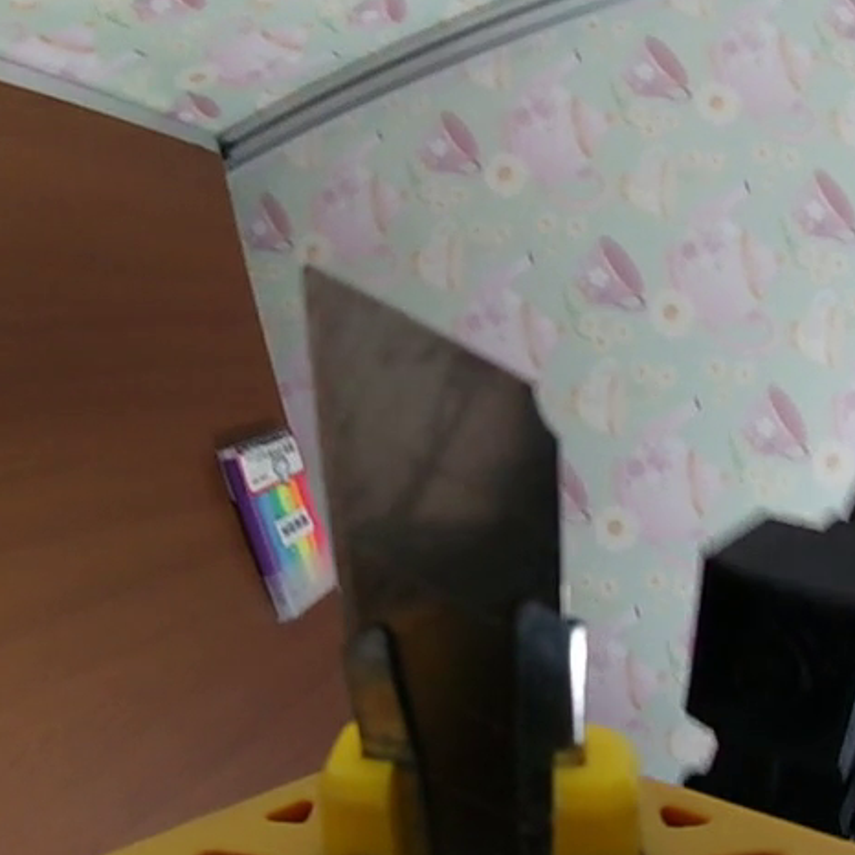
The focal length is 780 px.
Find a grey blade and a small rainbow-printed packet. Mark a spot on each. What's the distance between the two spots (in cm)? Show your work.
Grey blade: at (430, 479), depth ≈ 6.3 cm
Small rainbow-printed packet: at (281, 523), depth ≈ 57.8 cm
Difference in the image plane ≈ 17.9 cm
Depth difference = 57.8 - 6.3 = 51.5 cm
Total distance = sqrt(difference in the image plane^2 + depth difference^2) = sqrt(17.9^2 + 51.5^2) = 54.5 cm
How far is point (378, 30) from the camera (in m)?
0.617
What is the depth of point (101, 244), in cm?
47.8
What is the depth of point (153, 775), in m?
0.382
